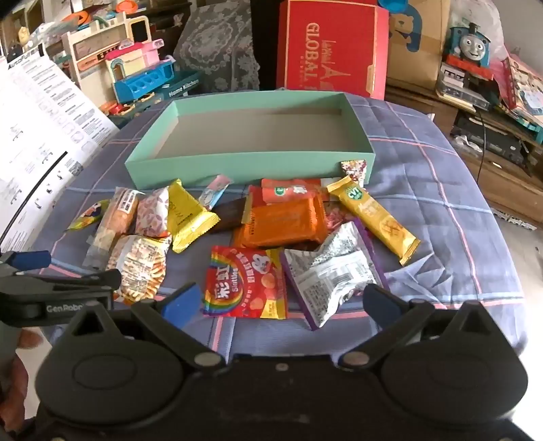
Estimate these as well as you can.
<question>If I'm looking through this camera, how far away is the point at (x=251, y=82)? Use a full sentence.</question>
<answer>The point at (x=251, y=82) sits 39.4 in from the camera.</answer>
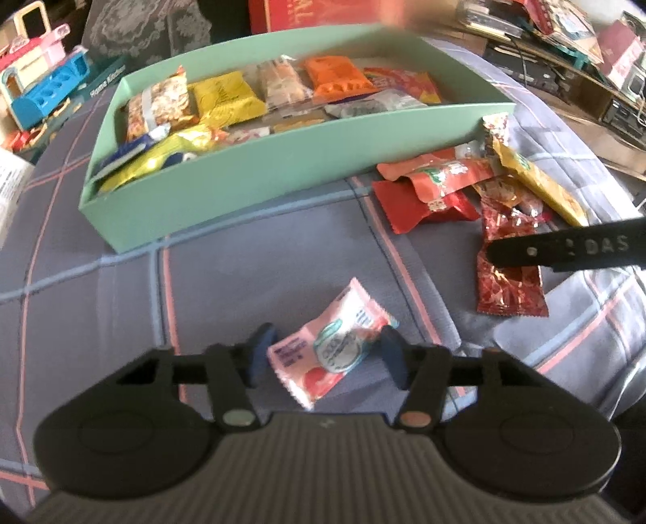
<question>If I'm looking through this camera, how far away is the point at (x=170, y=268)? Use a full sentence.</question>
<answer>The point at (x=170, y=268) sits 7.5 in from the camera.</answer>
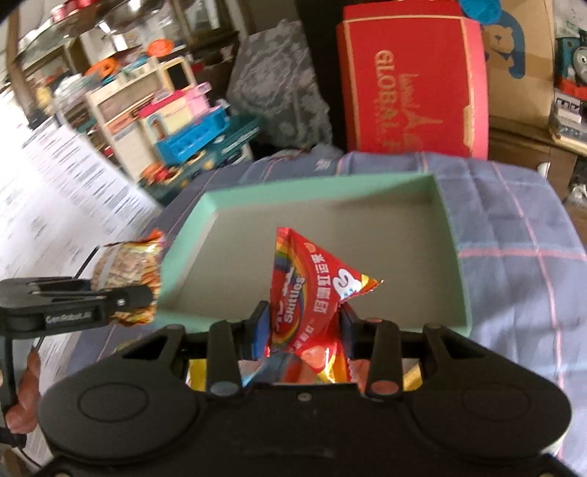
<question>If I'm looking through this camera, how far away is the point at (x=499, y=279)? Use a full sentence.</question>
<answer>The point at (x=499, y=279) sits 10.7 in from the camera.</answer>
